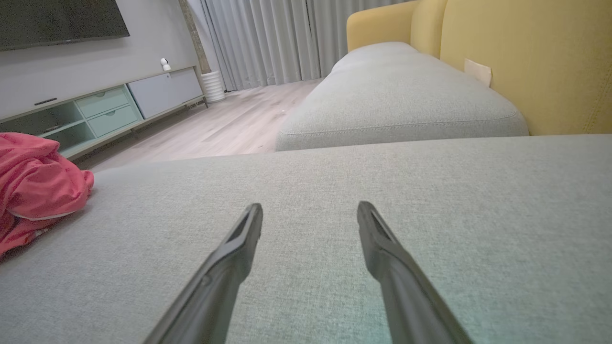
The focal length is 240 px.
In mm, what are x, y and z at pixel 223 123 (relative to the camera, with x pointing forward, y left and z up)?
(2148, 762, 619)

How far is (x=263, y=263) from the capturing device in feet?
0.552

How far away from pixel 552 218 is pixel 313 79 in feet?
12.407

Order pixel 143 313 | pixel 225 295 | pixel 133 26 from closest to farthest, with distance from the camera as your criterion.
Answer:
pixel 225 295 < pixel 143 313 < pixel 133 26

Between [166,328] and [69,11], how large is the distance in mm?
2916

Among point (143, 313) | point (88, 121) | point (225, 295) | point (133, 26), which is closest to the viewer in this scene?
point (225, 295)

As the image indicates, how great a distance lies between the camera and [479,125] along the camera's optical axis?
45.1 centimetres

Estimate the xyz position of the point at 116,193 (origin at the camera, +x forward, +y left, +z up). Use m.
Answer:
(0.329, 0.270, -0.003)

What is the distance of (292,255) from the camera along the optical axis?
17.0 cm

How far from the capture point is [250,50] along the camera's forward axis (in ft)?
11.539

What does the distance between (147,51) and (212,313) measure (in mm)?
3392

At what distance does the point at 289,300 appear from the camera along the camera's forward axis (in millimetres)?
143

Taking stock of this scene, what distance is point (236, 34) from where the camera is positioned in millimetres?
3430

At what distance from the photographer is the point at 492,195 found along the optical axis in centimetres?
18.9

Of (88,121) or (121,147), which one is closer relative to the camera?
(88,121)

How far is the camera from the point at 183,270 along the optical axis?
17.8 centimetres

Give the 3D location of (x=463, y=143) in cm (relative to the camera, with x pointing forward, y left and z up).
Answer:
(29.7, -20.1, 6.1)

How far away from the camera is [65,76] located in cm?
181.5

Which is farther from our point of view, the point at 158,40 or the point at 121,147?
the point at 158,40

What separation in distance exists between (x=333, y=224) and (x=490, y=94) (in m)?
0.565

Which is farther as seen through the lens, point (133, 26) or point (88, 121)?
point (133, 26)

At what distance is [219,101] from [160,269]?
3525 millimetres

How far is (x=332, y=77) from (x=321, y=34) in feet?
9.135
